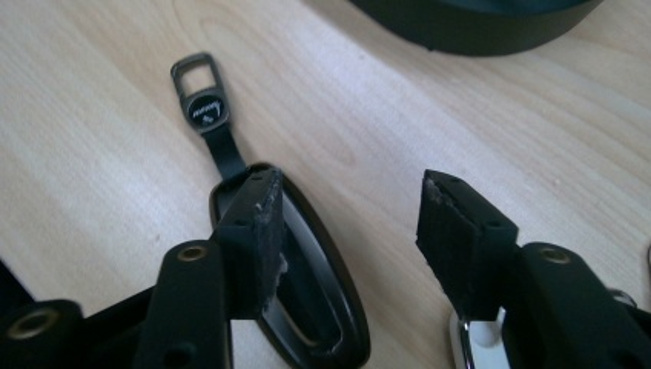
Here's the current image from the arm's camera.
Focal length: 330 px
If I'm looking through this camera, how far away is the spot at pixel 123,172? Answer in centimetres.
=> 15.0 cm.
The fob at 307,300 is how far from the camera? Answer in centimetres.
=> 12.7 cm.
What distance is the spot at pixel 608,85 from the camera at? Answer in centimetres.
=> 15.7 cm.
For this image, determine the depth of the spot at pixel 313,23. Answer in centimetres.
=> 16.4 cm.
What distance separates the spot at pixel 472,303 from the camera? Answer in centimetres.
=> 7.5 cm.
